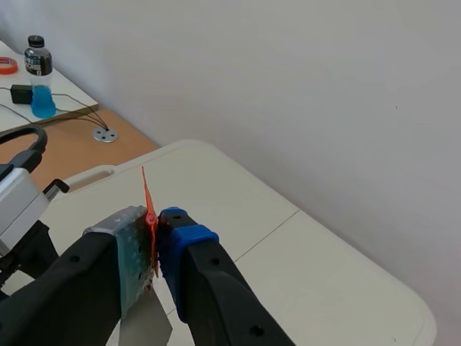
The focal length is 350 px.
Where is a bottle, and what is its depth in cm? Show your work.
Position in the image: (37, 55)
Opposite edges: (36, 35), (43, 118)
Size in the image = √((43 - 36)² + (118 - 35)²) = 83 px
True size ≈ 22.7 cm
Depth = focal length × true size / size in the image = 350 × 22.7 / 83 = 95.7 cm
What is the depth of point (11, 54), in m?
1.252
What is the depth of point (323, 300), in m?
0.505
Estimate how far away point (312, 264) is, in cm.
54.7
